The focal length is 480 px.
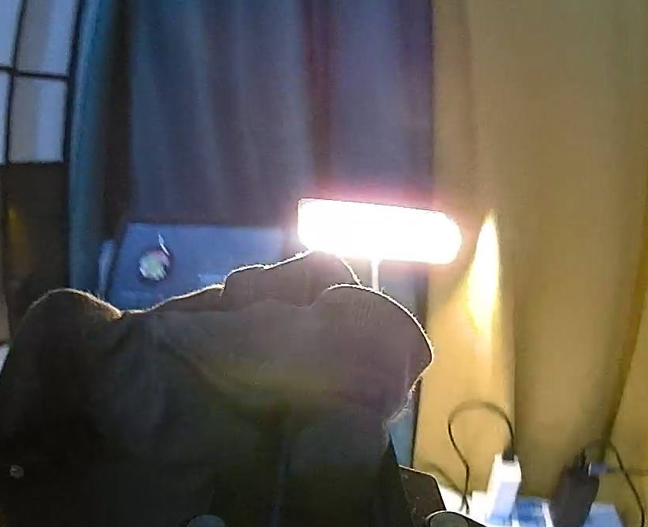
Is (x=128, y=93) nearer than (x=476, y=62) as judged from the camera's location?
No

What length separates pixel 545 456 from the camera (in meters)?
0.477

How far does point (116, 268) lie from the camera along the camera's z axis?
61.2 centimetres

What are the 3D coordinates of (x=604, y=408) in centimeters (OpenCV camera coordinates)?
(31.1, 15.4, 45.1)

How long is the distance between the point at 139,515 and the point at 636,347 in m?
0.484

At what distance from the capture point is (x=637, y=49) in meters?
0.362

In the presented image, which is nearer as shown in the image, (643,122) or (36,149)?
(643,122)

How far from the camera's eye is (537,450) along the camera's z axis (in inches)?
18.86

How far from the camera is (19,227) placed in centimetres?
56.4

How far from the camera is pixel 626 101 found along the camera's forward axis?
0.378 meters

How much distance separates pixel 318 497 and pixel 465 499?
1.695 feet

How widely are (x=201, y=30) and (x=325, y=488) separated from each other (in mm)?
685

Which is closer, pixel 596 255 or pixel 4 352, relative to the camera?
pixel 596 255

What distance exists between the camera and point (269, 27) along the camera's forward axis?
53.6 cm

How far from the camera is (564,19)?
36.5 cm

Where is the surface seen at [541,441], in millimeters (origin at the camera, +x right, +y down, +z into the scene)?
(245, 195, 476)

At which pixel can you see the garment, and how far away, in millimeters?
(211, 387), 122 millimeters

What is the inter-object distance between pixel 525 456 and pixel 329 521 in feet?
1.568
